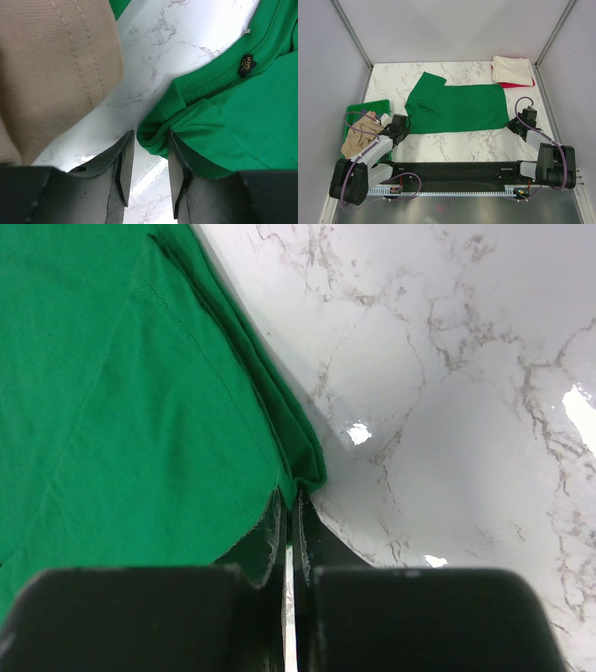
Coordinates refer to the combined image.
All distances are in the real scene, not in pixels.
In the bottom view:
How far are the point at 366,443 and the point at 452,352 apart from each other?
4.1cm

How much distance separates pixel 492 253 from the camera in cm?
9.8

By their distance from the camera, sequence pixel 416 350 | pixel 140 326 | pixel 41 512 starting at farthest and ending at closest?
pixel 41 512, pixel 140 326, pixel 416 350

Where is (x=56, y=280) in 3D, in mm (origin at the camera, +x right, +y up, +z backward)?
(-125, 88, -188)

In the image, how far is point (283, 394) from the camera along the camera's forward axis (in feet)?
0.47

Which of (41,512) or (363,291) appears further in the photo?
(41,512)

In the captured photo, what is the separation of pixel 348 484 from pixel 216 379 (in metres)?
0.07

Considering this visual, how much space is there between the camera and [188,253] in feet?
0.47

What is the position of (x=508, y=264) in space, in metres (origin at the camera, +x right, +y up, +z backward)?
(0.057, 0.050, -0.097)

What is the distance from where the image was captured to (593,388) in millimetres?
95

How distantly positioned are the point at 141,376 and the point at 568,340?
16.6 centimetres

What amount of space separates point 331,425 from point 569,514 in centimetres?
7.9

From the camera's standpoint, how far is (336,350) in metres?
0.13

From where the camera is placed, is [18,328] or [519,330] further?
[18,328]

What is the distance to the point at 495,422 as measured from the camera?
0.11 m

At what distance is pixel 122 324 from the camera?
172mm

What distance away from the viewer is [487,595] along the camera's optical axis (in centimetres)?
3.2

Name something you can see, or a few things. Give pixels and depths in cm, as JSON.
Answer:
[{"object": "green shirt", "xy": [121, 392], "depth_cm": 18.4}]
